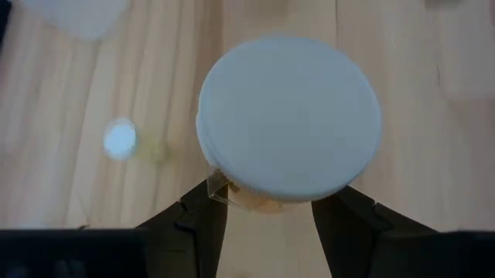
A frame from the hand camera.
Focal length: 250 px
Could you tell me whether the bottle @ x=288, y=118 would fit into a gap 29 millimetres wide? no
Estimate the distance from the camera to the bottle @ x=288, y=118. ~63 millimetres
